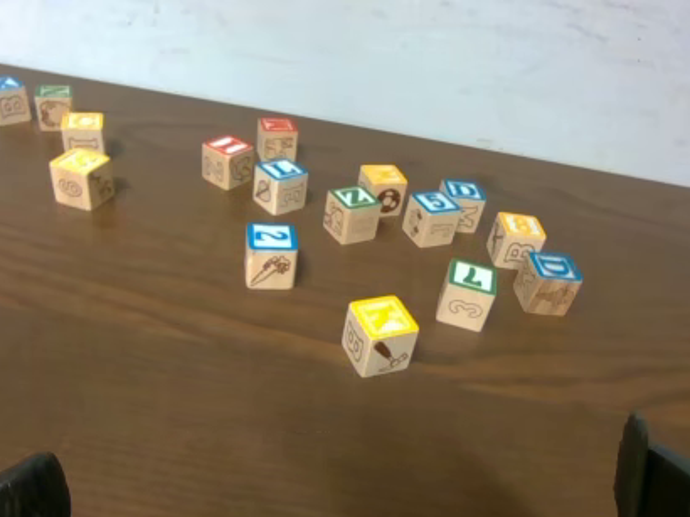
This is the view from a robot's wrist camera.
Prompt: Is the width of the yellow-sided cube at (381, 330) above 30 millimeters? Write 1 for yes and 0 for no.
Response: 1

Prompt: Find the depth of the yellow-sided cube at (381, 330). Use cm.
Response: 29.0 centimeters.

